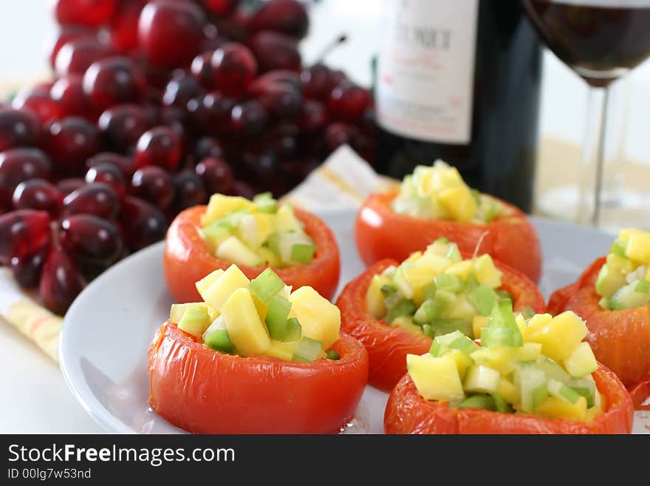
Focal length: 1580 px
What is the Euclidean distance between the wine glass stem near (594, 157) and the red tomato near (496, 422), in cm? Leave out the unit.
26.9
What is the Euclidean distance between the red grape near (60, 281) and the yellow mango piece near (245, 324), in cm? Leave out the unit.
14.4
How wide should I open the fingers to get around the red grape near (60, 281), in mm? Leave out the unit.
16
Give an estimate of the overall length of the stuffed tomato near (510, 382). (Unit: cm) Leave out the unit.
6.7
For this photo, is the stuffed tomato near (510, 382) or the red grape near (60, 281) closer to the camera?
stuffed tomato
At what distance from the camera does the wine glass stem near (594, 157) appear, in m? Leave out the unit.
0.699
